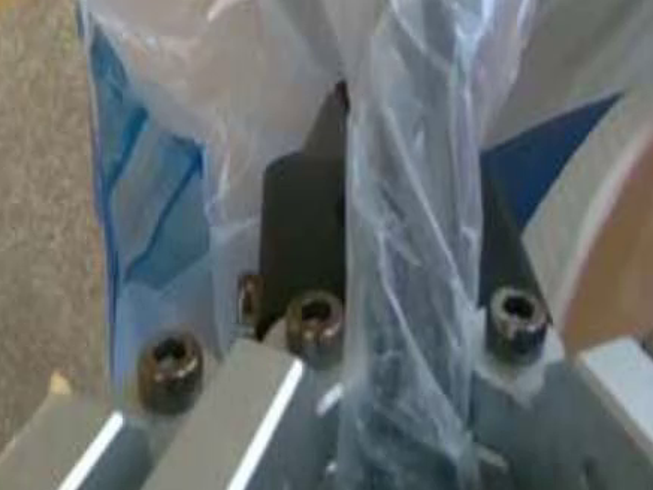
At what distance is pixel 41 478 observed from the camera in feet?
0.254

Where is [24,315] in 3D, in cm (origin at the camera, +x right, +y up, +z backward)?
(-17.6, -3.0, -41.9)

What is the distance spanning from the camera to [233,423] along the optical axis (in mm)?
82

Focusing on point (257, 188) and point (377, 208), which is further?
point (257, 188)

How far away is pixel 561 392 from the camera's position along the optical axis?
92 millimetres

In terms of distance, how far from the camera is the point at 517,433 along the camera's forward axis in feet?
0.319

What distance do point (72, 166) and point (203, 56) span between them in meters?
0.342

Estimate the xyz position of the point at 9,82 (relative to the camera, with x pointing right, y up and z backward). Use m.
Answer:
(-0.202, 0.077, -0.447)

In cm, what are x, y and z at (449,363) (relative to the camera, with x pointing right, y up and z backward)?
(1.6, -1.2, -9.9)

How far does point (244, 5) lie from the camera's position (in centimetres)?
13.2

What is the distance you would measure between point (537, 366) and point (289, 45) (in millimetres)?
61

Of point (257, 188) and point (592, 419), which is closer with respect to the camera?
point (592, 419)

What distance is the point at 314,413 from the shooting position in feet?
0.307

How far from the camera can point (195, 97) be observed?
0.446ft

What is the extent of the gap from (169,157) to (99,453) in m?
0.074

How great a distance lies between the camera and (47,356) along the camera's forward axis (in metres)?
0.417

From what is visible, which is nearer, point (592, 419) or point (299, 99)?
point (592, 419)

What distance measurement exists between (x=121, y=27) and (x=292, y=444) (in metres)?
0.078

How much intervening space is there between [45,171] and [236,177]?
13.62 inches

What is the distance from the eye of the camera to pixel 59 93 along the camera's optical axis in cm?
45.6
